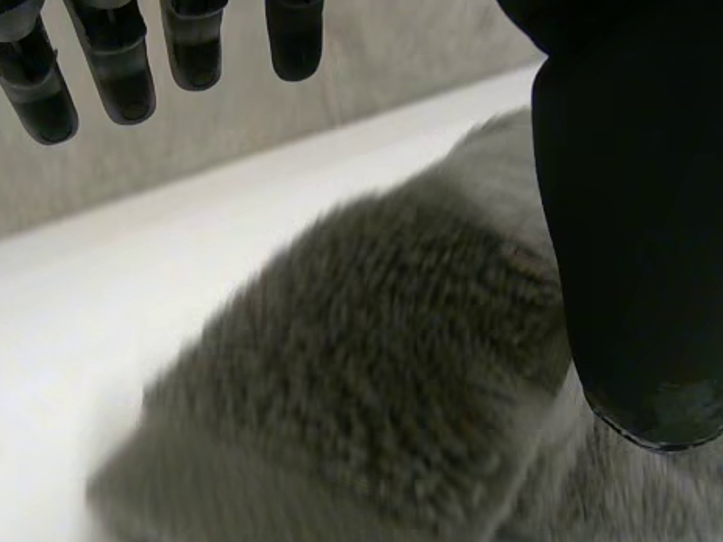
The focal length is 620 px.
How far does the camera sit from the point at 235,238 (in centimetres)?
44.7

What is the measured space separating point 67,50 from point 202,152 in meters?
0.166

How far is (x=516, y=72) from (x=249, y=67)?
0.335 meters

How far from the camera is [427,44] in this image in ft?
2.468

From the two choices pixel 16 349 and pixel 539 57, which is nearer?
pixel 16 349

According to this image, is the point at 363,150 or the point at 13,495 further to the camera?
the point at 363,150

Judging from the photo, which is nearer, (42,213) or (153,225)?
(153,225)

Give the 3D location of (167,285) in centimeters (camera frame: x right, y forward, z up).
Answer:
(-12.7, 39.3, -0.9)

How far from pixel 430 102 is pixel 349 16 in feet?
0.441

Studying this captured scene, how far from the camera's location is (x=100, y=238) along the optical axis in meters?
0.537

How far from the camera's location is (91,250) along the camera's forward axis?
50.7 cm

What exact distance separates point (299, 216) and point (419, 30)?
393mm

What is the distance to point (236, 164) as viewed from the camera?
27.11 inches

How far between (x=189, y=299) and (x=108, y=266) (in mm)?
132

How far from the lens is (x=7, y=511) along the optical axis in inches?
8.64

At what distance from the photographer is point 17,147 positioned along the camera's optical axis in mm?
615

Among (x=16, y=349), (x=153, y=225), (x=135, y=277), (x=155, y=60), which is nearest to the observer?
(x=16, y=349)

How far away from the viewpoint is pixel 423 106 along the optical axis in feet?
2.387

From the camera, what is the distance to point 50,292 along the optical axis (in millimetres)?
432

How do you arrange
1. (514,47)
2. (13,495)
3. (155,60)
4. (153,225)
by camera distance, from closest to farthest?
(13,495) < (153,225) < (155,60) < (514,47)

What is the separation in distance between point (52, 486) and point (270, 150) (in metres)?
0.538

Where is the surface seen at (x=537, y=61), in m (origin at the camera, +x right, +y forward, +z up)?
(0.223, 0.815, 0.266)

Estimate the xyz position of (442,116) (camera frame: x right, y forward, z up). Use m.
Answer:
(0.084, 0.663, 0.162)
